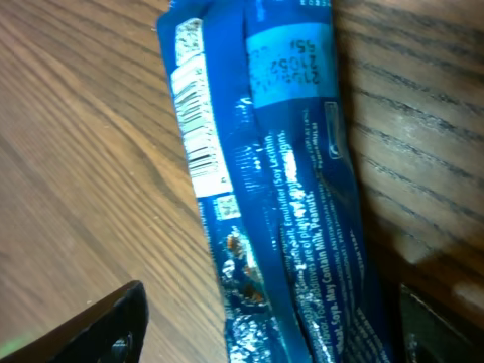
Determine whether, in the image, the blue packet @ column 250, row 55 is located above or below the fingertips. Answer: above
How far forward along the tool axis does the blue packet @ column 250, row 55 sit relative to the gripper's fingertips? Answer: 1.5 centimeters
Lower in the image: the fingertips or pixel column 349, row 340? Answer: pixel column 349, row 340
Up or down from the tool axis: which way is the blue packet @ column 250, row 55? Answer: up
